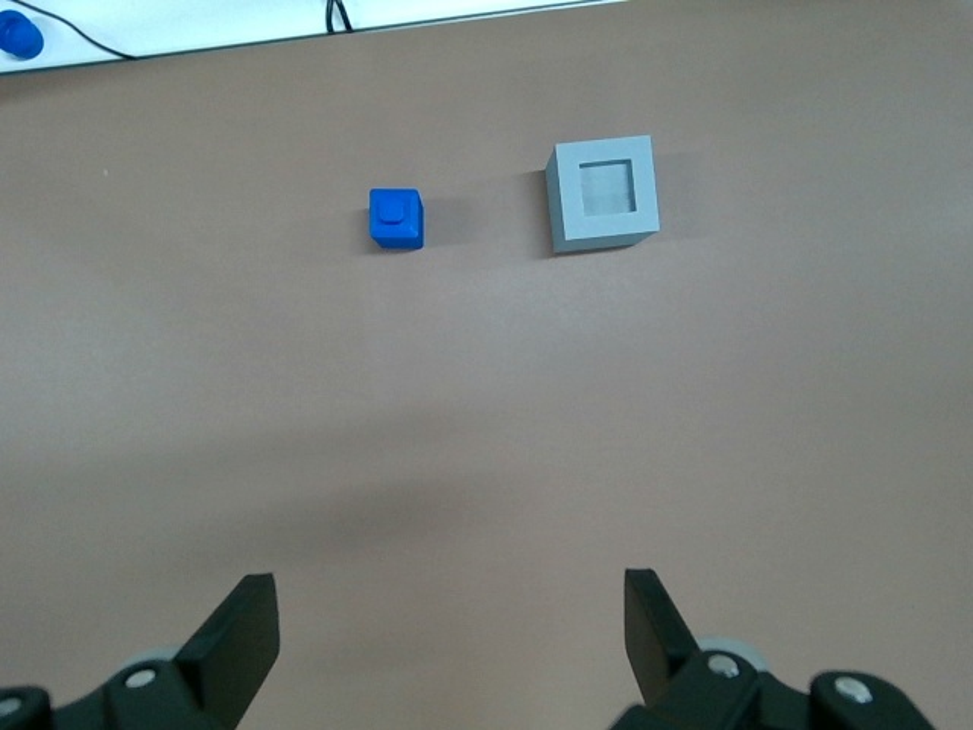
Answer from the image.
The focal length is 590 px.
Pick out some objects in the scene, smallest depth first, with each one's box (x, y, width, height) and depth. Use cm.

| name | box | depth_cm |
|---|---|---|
| small blue cube | [369, 189, 55, 60] | 54.8 |
| light blue square box | [546, 135, 114, 119] | 55.2 |

